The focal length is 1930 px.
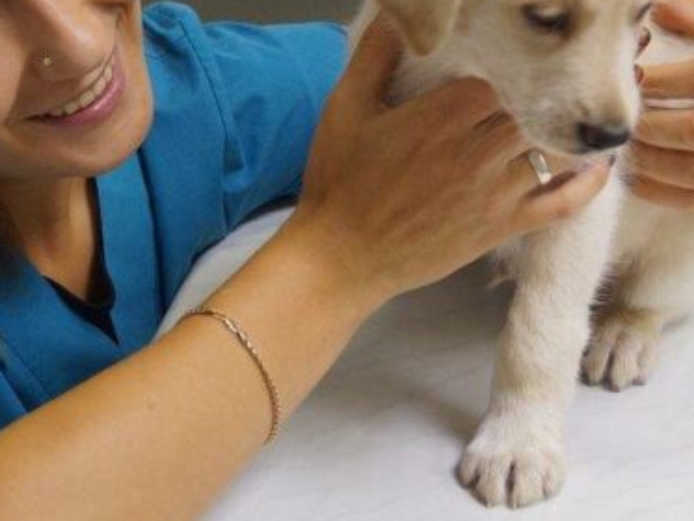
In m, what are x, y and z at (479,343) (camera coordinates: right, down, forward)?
(0.08, 0.05, 1.19)

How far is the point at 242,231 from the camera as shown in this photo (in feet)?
4.32

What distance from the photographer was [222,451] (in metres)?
0.95

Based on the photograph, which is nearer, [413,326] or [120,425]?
[120,425]

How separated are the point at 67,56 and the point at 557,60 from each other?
26 cm

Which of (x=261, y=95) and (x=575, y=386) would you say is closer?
(x=575, y=386)

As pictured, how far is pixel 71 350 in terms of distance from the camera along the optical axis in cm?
116

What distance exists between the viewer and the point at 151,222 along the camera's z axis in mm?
1277

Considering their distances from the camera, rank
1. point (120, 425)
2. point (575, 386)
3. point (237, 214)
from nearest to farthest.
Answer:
1. point (120, 425)
2. point (575, 386)
3. point (237, 214)

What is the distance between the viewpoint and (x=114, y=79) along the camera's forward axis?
1081 millimetres

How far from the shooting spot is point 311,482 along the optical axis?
1.02 meters

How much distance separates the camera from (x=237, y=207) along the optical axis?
52.1 inches

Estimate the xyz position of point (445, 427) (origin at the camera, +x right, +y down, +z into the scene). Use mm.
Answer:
(55, 93, 1087)

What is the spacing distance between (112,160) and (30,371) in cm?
15

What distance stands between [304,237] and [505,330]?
13 cm

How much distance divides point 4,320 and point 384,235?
24 cm

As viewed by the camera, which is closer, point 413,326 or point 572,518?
point 572,518

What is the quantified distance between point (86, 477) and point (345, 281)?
205mm

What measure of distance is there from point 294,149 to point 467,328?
0.22m

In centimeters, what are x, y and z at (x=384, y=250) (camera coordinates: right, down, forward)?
(2, -1, 105)

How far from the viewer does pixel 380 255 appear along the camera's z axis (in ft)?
3.45

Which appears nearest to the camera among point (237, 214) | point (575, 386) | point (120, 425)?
point (120, 425)

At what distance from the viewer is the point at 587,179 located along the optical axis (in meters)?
1.10
